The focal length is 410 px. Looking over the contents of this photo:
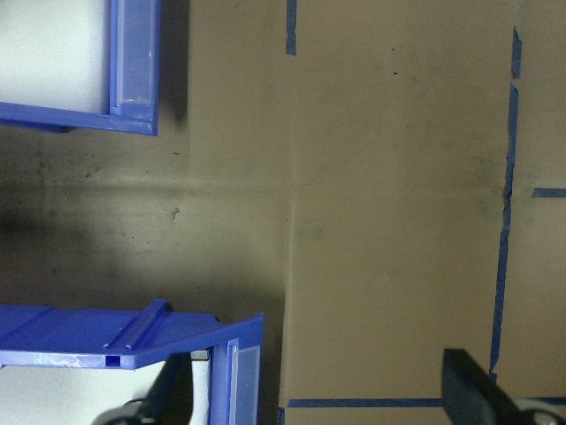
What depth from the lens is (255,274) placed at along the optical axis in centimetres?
44.0

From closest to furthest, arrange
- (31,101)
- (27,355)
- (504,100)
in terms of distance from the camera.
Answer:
(27,355)
(31,101)
(504,100)

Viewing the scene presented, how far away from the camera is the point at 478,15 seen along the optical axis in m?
0.43

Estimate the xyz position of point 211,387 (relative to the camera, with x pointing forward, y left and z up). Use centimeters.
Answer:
(41.1, 7.5, -17.7)

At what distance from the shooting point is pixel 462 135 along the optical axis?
17.24 inches

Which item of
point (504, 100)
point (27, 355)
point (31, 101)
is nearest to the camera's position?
point (27, 355)

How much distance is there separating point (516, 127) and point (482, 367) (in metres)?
0.27

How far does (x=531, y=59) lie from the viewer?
1.426 feet

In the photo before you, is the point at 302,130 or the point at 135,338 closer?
the point at 135,338

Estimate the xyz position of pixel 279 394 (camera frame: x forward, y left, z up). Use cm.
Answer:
(45.3, 0.8, -20.2)

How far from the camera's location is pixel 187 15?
1.349 ft

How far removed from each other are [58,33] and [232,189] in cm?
22.2

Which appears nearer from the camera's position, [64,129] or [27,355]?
[27,355]

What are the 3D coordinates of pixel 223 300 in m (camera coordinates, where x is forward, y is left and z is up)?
(0.440, 0.068, -0.095)

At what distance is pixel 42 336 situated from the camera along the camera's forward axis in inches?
13.45

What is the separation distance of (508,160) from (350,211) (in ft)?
0.59

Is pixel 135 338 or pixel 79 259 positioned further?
pixel 79 259

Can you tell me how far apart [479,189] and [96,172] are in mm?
406

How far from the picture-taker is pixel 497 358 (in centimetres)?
46.3

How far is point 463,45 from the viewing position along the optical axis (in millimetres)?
429

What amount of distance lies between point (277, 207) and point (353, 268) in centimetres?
10.6

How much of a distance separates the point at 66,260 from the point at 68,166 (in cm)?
9.8

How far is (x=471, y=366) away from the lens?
0.13 metres
